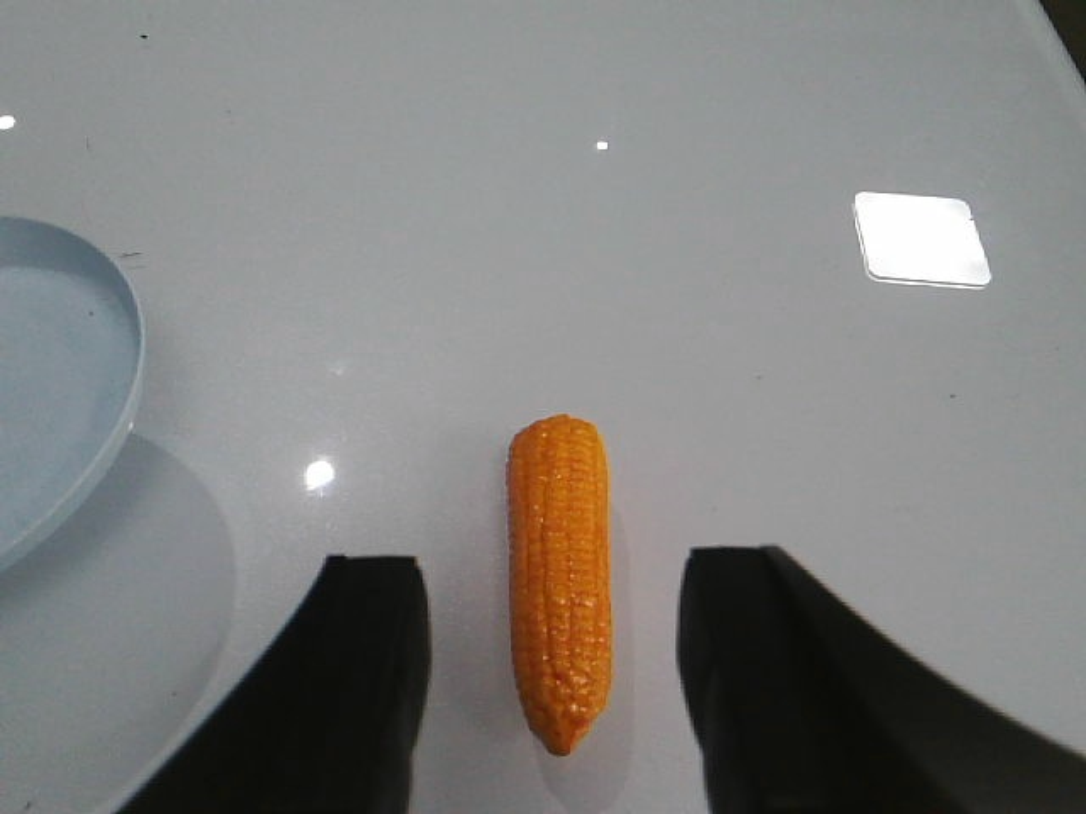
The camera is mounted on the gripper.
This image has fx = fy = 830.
Input: To be horizontally centred in the wrist-camera photo, does the plate located at (70, 309) need to move right or left?
Output: Right
Input: What vertical direction in the picture is the plate located at (70, 309) from the corn, up or down?
Output: Up
Input: In the wrist camera image, does the plate located at (70, 309) need to be moved right or left to be at the corn?
Output: Right
Input: Is the gripper opening of 3 in too narrow to fit around the corn?
Output: No
